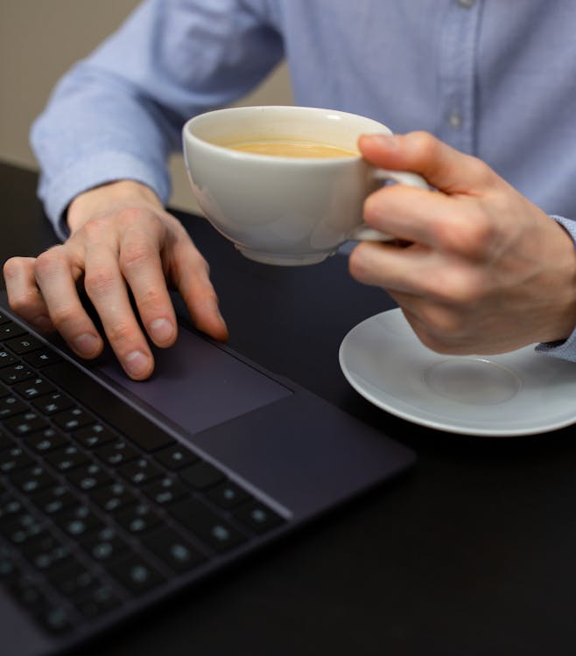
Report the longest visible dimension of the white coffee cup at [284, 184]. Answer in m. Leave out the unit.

0.107

